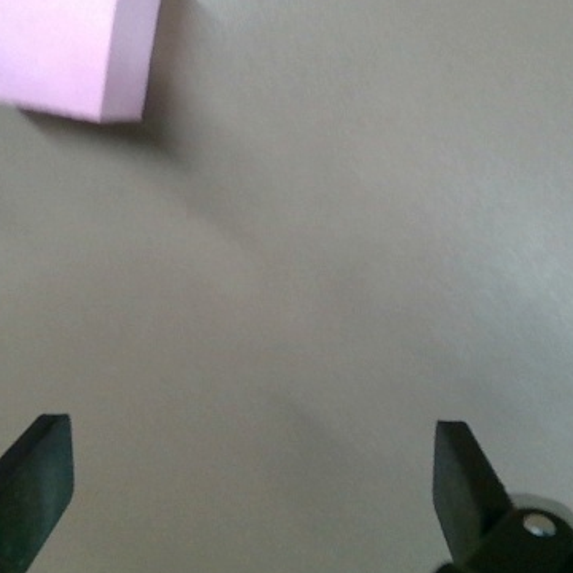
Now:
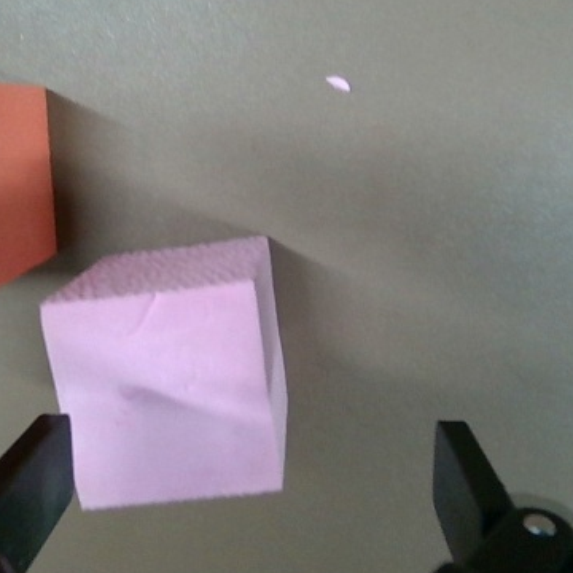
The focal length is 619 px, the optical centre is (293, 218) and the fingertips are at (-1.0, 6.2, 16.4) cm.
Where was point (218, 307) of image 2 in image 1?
out of view
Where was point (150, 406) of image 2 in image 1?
[9, 11]
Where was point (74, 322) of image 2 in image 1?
out of view
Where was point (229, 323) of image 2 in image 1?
out of view
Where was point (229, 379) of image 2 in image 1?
[83, 3]
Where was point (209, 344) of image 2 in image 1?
out of view
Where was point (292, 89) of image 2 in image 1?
out of view
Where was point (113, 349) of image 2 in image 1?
out of view
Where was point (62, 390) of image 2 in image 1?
out of view
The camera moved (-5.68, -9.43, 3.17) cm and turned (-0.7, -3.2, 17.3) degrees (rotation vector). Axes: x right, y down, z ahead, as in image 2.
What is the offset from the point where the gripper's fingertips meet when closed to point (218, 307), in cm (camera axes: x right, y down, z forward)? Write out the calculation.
Match in image 1: out of view, so can't triangulate
Estimated depth ≈ 16.7 cm
Right of the camera = (x - centre x) × depth / focal length = (218 - 293) × 16.7 / 619 = -2.0 cm
Down from the camera = (y - centre y) × depth / focal length = (307 - 218) × 16.7 / 619 = 2.4 cm
From the fingertips = (right, down, depth) - fingertips = (-2.0, 2.4, 16.7) - (-1.0, 6.2, 16.4) = (-1.0, -3.8, 0.3) cm
Between the fingers? no
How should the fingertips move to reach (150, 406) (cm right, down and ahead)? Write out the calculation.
Match in image 1: (9, 11)
Lens distortion: small
Corrected for the turn = (9, 11) rotated by (0.7, 3.2, -17.3) degrees = (0, 95)
Parallax in y = 95 - 406 = -311 px
Pixels from centre = 95 - 218 = -123 px
Depth = (focal length × move down - pixels from centre × move ahead) / parallax = (619 × (-9.43) - (-123) × 3.17) / (-311) = (-5837.17 - (-389.91)) / (-311) = -5447.26 / (-311) = 17.5 cm
Right of the camera = (x - centre x) × depth / focal length = (150 - 293) × 17.5 / 619 = -4.0 cm
Down from the camera = (y - centre y) × depth / focal length = (406 - 218) × 17.5 / 619 = 5.3 cm
From the fingertips = (right, down, depth) - fingertips = (-4.0, 5.3, 17.5) - (-1.0, 6.2, 16.4) = (-3.0, -0.9, 1.1) cm
Between the fingers? maybe
